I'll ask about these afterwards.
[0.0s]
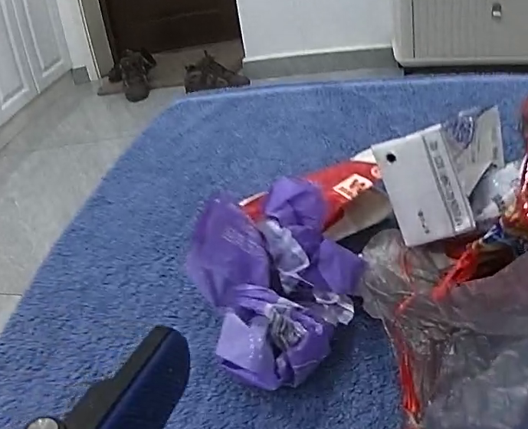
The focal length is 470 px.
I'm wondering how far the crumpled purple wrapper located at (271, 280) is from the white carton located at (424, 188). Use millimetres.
About 91mm
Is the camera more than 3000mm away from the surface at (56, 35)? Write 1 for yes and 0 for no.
0
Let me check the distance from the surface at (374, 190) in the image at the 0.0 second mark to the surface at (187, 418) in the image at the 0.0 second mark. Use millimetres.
About 168mm
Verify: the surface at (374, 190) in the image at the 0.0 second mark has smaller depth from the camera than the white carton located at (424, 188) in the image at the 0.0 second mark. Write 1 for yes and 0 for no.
0
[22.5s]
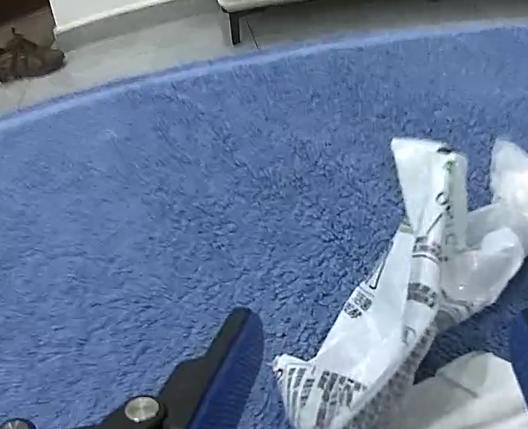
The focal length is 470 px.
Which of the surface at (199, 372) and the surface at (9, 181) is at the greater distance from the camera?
The surface at (9, 181)
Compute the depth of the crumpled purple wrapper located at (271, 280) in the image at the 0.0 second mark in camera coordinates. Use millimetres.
About 232mm
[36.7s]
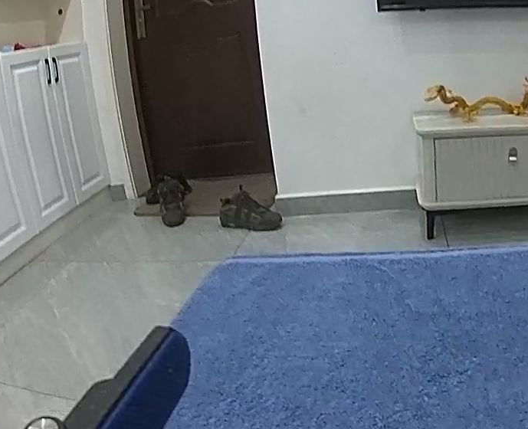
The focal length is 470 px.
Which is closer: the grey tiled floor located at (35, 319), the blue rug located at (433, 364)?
The blue rug
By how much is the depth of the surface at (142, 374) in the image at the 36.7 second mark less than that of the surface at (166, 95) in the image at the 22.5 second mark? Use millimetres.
222mm
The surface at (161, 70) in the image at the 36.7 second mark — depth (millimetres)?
About 2641mm
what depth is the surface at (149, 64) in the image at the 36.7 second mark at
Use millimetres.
About 2648mm
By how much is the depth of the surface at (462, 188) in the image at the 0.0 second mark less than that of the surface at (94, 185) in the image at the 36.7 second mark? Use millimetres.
2388mm
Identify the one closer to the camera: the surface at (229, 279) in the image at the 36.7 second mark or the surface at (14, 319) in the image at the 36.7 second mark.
The surface at (229, 279) in the image at the 36.7 second mark
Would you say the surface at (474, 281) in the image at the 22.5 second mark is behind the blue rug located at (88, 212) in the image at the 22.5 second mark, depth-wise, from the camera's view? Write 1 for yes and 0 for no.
0
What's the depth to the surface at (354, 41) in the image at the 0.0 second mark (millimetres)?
About 1737mm
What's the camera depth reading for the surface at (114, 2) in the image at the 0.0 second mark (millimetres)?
About 2452mm
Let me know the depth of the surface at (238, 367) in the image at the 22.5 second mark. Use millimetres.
About 107mm
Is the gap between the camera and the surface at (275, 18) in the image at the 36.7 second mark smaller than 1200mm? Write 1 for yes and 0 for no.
0
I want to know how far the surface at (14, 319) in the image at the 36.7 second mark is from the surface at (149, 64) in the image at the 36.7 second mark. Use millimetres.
About 1662mm
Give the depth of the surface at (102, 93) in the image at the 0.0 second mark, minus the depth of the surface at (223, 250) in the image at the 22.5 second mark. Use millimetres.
2030mm
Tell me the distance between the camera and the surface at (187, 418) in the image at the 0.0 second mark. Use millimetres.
About 231mm
